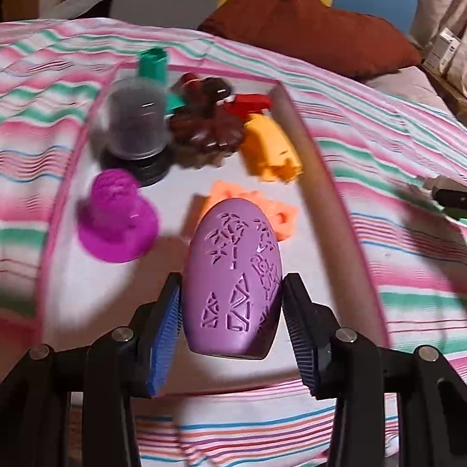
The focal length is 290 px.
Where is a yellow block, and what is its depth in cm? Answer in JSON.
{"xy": [270, 148], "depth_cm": 23.0}
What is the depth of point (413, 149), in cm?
39.7
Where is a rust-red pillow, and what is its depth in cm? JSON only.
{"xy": [310, 22], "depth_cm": 51.4}
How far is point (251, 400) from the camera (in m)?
0.133
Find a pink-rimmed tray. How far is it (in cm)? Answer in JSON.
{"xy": [300, 138], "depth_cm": 26.0}
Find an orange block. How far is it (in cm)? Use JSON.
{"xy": [277, 213], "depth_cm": 19.2}
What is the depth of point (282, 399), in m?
0.137
